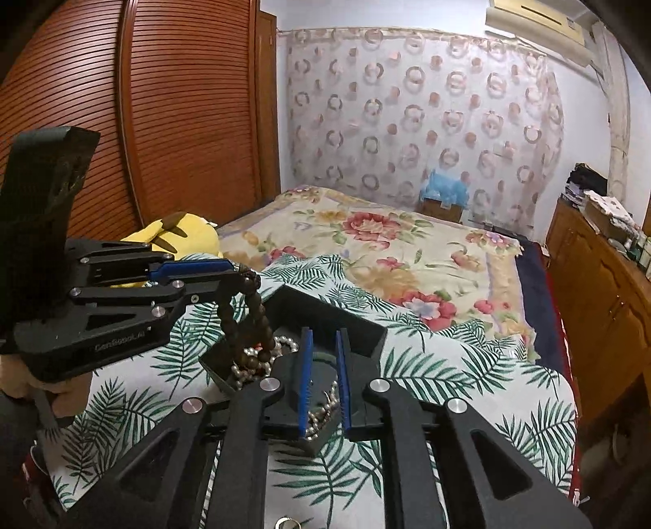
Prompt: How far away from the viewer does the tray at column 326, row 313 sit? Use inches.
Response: Looks like 10.1 in.

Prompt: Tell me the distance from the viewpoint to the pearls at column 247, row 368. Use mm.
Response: Looks like 225 mm.

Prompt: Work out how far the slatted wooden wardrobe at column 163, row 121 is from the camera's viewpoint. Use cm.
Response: I'd estimate 66.7 cm.

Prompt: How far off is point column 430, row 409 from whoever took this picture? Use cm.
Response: Roughly 7.0 cm.

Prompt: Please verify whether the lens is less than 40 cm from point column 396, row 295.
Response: No

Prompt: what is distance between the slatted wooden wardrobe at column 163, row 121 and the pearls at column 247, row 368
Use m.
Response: Close to 0.961 m.

